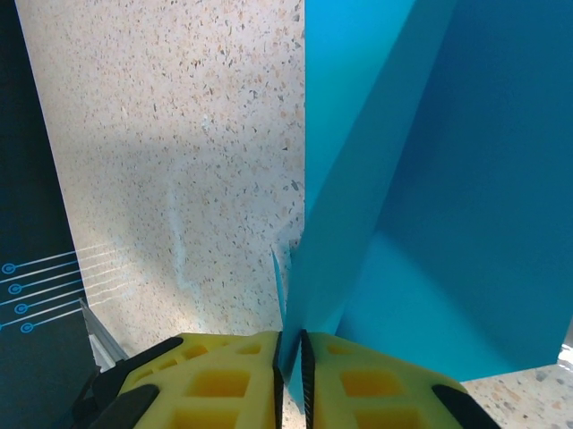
**Checking: how far is the dark side panel @ (28,178) from my camera right now in inches? Just the number.**
21.5

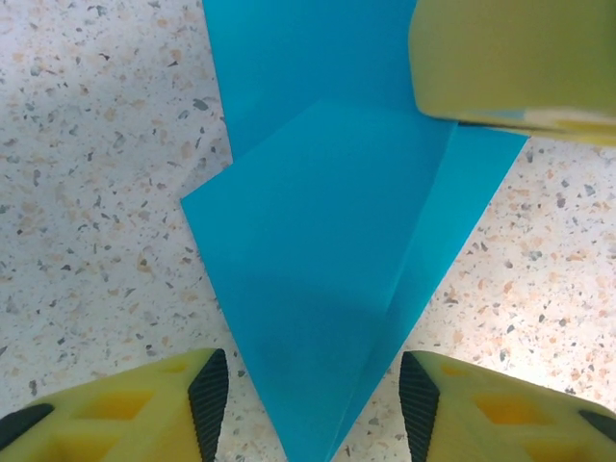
**Checking: how far is the creased teal paper sheet @ (318,250) from my camera right now in inches? Just the number.**
4.2

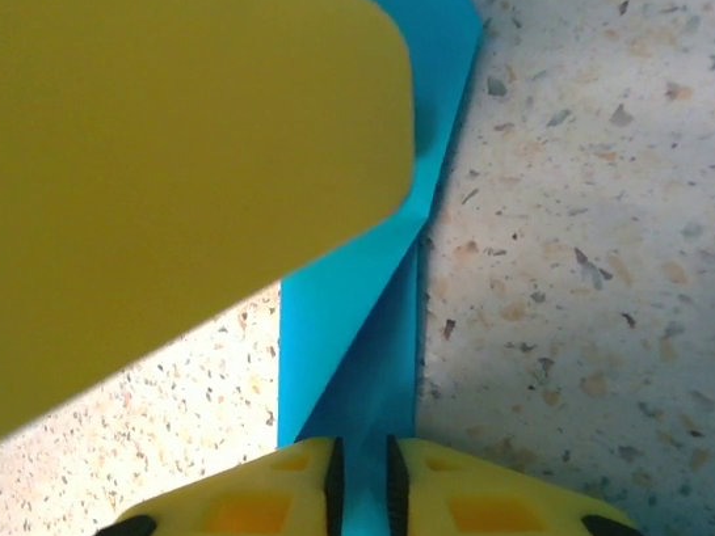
**Checking: how far is point (491,490) from my camera right now in inches? Just the number.**
2.7

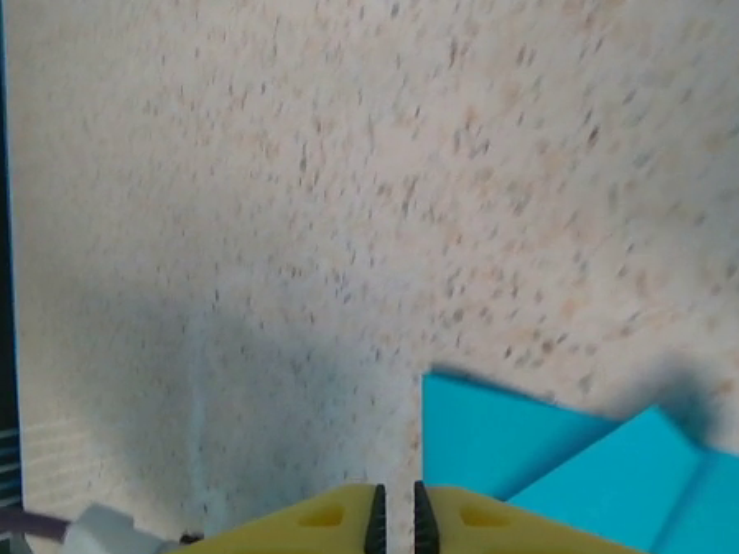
**Checking: how far is the folded paper @ (603,475) from my camera right now in inches? Just the number.**
5.6

